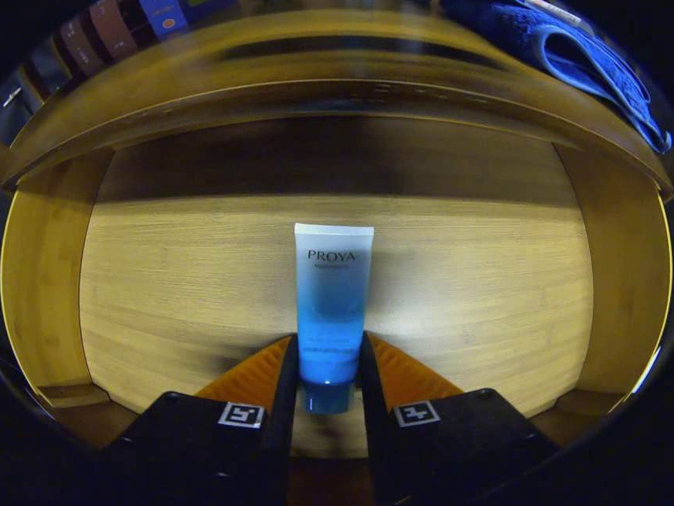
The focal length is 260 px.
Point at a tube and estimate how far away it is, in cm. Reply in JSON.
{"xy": [333, 247], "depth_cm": 11.9}
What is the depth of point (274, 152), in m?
0.167
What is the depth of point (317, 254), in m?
0.120
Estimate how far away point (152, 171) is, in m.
0.172
